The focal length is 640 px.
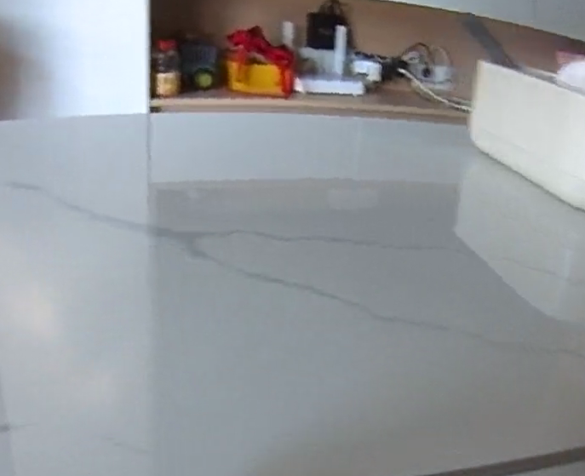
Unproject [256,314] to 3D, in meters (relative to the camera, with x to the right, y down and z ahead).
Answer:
(-0.016, 0.035, 0.290)

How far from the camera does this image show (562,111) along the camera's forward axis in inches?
20.21

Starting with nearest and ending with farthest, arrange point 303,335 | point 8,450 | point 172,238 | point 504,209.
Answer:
point 8,450
point 303,335
point 172,238
point 504,209

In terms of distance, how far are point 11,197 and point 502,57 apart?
47.9 cm

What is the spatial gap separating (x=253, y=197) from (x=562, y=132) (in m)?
0.281

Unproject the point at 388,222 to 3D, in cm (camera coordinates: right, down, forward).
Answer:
(6.4, -1.1, 42.2)

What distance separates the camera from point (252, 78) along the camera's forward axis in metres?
1.683

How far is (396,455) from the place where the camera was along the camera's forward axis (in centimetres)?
20.9

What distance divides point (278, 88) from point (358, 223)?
1.323 m

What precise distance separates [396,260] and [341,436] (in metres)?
0.168

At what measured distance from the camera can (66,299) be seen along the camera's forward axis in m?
0.286

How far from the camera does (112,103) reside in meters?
1.494

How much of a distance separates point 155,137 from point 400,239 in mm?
286

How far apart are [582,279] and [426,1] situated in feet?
4.685

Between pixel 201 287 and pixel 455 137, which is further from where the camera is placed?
pixel 455 137

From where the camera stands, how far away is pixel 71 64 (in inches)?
56.17

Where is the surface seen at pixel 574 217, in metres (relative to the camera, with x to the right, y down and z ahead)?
(0.237, -0.025, 0.502)

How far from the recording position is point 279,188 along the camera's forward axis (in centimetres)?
46.7

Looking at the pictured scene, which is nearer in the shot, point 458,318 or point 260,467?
point 260,467

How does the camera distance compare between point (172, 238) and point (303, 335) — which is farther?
point (172, 238)

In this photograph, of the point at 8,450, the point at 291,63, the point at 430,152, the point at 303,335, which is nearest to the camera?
the point at 8,450

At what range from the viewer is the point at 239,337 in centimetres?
27.0

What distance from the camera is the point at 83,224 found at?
14.71 inches
